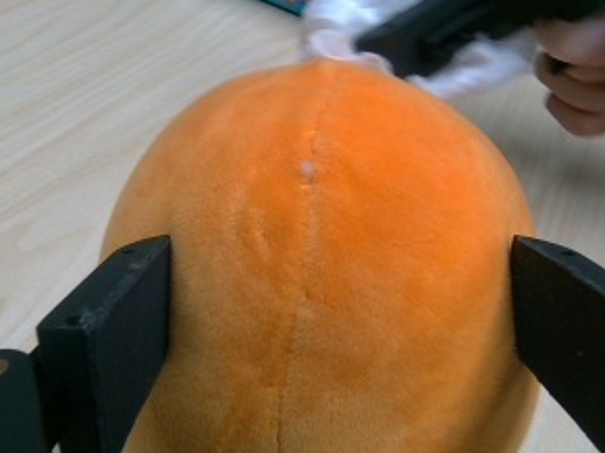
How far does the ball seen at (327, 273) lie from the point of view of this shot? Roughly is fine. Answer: It's roughly 0.08 metres from the lens.
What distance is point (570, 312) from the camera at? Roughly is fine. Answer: Depth: 0.07 metres.
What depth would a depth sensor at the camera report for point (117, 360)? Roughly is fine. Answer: The depth is 0.06 metres.
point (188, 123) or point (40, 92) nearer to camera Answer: Should be point (188, 123).
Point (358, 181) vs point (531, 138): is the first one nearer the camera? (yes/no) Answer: yes
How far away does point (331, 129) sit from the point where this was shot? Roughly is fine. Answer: I'd estimate 0.09 metres.
